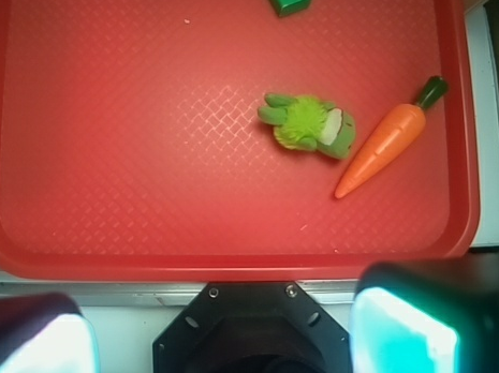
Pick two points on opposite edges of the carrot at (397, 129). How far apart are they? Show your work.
Physical span ≈ 12.9 cm
Endpoints: (333, 194), (446, 82)
Apparent span = √((446 - 333)² + (194 - 82)²) = 159 px
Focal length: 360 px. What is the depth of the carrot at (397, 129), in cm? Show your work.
Depth = focal length × physical span / apparent span = 360 × 12.9 / 159 = 29.2 cm
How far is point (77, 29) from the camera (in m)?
0.293
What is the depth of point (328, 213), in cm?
28.7
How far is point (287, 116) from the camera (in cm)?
26.2
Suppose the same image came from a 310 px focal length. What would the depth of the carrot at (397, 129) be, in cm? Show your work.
Depth = focal length × physical span / apparent span = 310 × 12.9 / 159 = 25.2 cm
